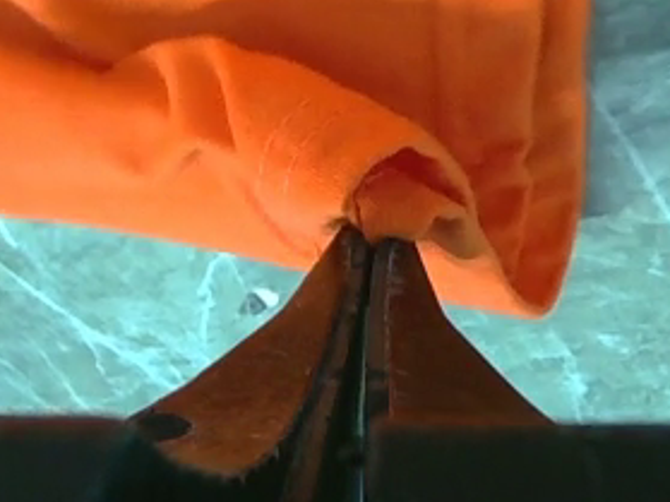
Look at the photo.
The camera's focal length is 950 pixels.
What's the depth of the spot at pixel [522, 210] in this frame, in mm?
Maybe 174 mm.
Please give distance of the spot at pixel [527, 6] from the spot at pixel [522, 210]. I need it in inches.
Looks like 1.8 in.
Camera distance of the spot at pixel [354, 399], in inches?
Close to 3.5 in.
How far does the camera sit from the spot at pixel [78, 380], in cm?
Estimated at 35.8 cm.
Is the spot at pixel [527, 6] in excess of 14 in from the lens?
no
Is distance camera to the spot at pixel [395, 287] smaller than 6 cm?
no
